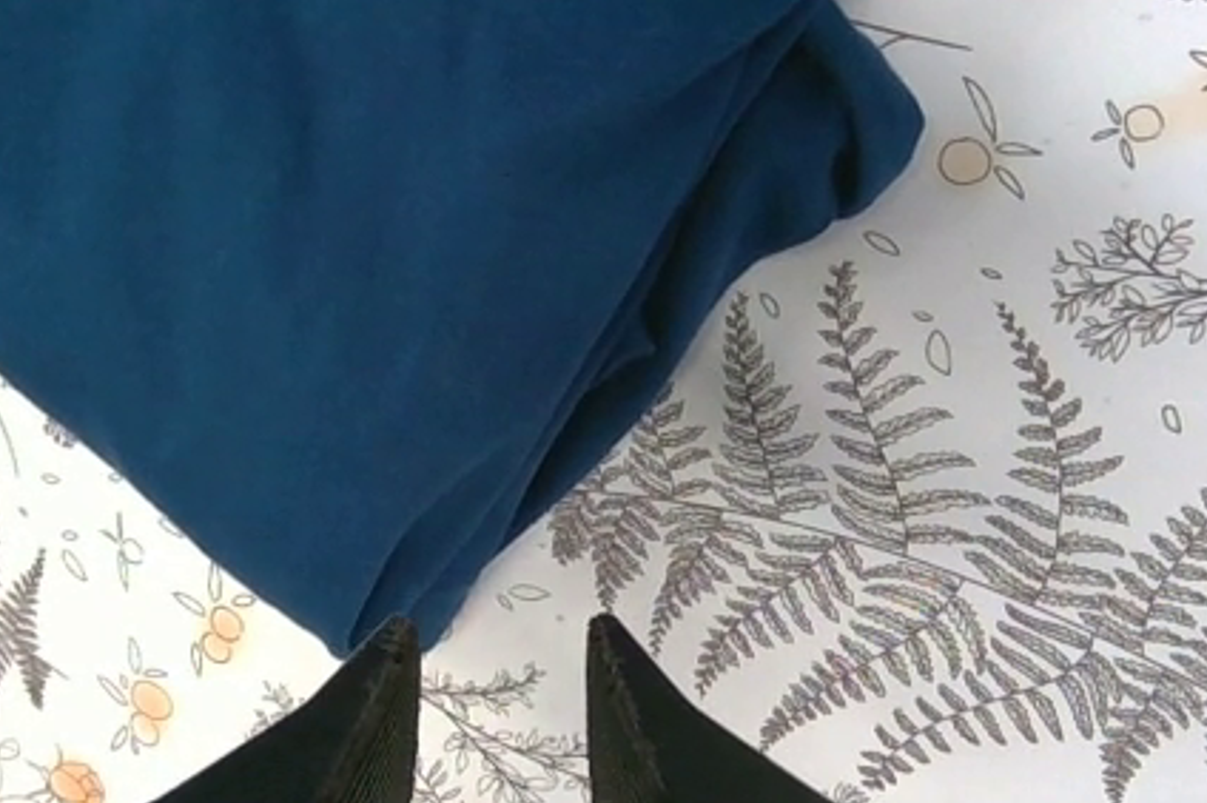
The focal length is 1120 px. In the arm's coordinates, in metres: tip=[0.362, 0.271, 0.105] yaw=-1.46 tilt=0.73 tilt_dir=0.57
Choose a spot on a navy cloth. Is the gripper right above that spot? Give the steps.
Navy cloth: at (334, 146)
Spot straight below the gripper: (666, 493)
Error right in the picture ≈ -0.061 m
Error up in the picture ≈ 0.068 m
Picture right, in the arm's axes = (cos(yaw), sin(yaw)) = (cos(-1.46), sin(-1.46)) = (0.111, -0.994)
Picture up, in the arm's axes = (-sin(yaw), cos(yaw)) = (0.994, 0.111)
Move = error right * picture right + error up * picture up = -0.061 * (0.111, -0.994) + 0.068 * (0.994, 0.111) = (0.061, 0.068) m
New position = tip + move = (0.362, 0.271) + (0.061, 0.068) = (0.423, 0.339) m
Length of the move = sqrt(0.061^2 + 0.068^2) = 0.091 m
Lined up (within 0.02 m)? 0.091 >= 0.02, so no
